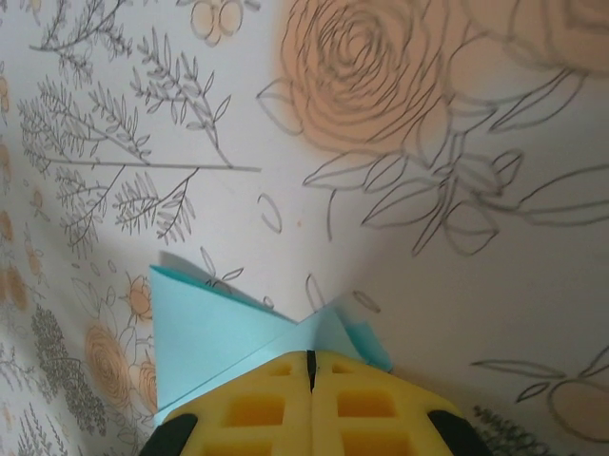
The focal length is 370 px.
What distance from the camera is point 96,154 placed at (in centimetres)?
14.1

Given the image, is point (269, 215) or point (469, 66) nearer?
point (469, 66)

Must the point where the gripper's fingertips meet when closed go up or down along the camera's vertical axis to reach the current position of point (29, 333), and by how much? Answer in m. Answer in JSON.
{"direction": "down", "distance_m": 0.030}

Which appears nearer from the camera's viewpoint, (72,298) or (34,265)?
(72,298)

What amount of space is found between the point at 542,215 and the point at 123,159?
127mm

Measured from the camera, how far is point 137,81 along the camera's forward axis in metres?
0.118

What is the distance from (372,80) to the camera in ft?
0.242

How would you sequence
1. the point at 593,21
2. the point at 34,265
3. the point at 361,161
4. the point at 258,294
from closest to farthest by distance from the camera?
the point at 593,21 → the point at 361,161 → the point at 258,294 → the point at 34,265

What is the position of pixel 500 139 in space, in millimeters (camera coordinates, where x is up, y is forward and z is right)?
(15, 63, 33)

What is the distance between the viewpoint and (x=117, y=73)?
0.124 meters

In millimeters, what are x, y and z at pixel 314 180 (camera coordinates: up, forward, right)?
(11, 86, 2)

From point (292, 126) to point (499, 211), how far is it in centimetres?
4.8

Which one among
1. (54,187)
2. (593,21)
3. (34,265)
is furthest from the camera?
(34,265)

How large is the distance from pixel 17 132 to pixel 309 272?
181mm

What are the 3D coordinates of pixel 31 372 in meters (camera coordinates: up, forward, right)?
(-0.094, 0.238, -0.179)

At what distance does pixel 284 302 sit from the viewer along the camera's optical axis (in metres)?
0.098

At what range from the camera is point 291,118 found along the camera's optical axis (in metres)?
0.087

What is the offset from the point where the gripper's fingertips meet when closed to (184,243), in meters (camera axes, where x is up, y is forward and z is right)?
(0.030, 0.026, -0.041)

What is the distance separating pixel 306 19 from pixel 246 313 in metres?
0.076

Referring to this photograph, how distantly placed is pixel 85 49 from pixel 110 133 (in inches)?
1.26

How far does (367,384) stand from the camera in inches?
2.86

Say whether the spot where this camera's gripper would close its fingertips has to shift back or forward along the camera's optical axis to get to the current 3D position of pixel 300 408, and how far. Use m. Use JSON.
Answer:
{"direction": "back", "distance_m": 0.029}

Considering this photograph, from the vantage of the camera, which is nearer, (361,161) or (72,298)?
(361,161)

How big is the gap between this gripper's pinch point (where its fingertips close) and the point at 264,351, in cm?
1.8

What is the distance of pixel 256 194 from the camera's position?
97 millimetres

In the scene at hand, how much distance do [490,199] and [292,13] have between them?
0.058 metres

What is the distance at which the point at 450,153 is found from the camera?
68mm
